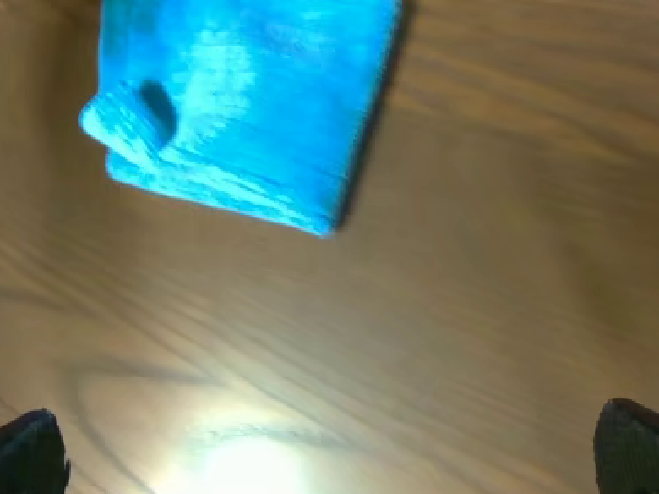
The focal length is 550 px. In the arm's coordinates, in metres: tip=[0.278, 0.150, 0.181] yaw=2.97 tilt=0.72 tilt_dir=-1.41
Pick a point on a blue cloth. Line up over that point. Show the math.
Blue cloth: pixel (247, 39)
Where the gripper would land: (422, 405)
Error right in the picture ≈ -0.082 m
Error up in the picture ≈ 0.190 m
Picture right, in the arm's axes = (cos(yaw), sin(yaw)) = (cos(2.97), sin(2.97)) = (-0.985, 0.171)
Picture up, in the arm's axes = (-sin(yaw), cos(yaw)) = (-0.171, -0.985)
Move = error right × picture right + error up × picture up = -0.082 × (-0.985, 0.171) + 0.190 × (-0.171, -0.985) = (0.048, -0.201) m
Goal = tip + move = (0.278, 0.150) + (0.048, -0.201) = (0.326, -0.051) m
Distance to move = √(0.048² + (-0.201)²) = 0.207 m
Lined up to begin with (within 0.02 m)? 0.207 ≥ 0.02, so no
